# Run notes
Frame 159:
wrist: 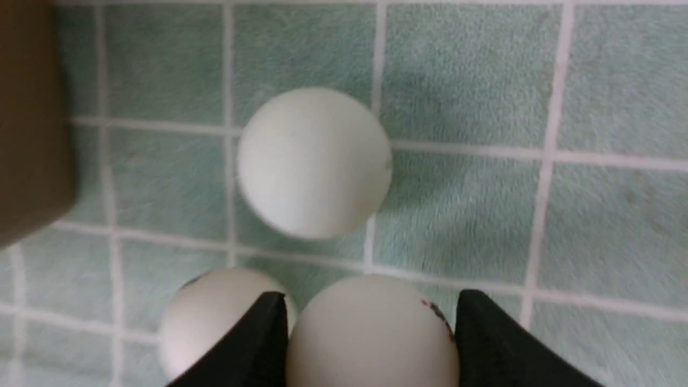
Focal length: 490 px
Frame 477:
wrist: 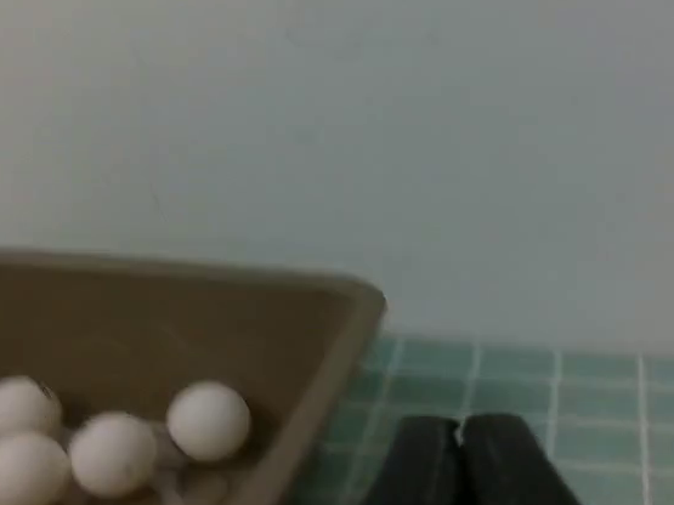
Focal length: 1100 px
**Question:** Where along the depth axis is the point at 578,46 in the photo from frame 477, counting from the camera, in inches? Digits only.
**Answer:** 23

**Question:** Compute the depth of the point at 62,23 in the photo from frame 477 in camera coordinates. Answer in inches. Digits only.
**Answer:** 25

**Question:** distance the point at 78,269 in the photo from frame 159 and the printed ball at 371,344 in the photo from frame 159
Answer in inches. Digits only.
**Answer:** 6

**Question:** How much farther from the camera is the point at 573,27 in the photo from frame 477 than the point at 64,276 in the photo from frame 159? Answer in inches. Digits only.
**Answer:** 15

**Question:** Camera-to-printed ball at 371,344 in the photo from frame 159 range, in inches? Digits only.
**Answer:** 4

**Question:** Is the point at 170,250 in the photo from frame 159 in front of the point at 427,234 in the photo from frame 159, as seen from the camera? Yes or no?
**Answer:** no

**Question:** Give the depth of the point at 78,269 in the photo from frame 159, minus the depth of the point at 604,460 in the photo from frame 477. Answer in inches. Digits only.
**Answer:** -15

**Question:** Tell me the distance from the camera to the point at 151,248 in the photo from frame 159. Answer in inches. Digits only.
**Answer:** 7

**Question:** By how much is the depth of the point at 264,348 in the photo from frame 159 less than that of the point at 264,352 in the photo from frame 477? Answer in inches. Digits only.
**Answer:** 19

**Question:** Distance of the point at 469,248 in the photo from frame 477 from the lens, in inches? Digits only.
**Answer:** 26

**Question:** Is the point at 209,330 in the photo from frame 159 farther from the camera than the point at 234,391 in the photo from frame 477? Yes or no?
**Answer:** no

